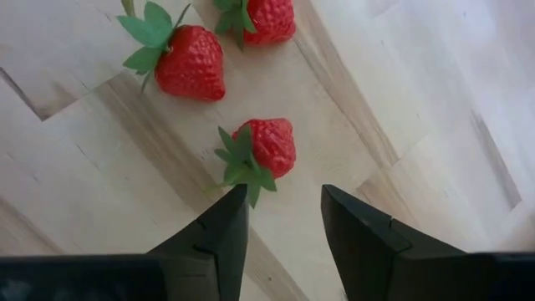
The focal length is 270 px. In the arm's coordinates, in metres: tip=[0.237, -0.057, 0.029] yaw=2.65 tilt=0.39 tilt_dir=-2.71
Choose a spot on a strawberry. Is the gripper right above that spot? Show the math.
Strawberry: at (267, 146)
Spot straight below the gripper: (272, 183)
Error right in the picture ≈ -0.004 m
Error up in the picture ≈ 0.018 m
Picture right, in the arm's axes = (cos(yaw), sin(yaw)) = (cos(2.65), sin(2.65)) = (-0.882, 0.472)
Picture up, in the arm's axes = (-sin(yaw), cos(yaw)) = (-0.472, -0.882)
Move = error right · picture right + error up · picture up = -0.004 · (-0.882, 0.472) + 0.018 · (-0.472, -0.882) = (-0.005, -0.018) m
New position = tip + move = (0.237, -0.057) + (-0.005, -0.018) = (0.232, -0.075) m
Distance to move = √((-0.005)² + (-0.018)²) = 0.019 m
Lined up (within 0.02 m)? 0.019 < 0.02, so yes
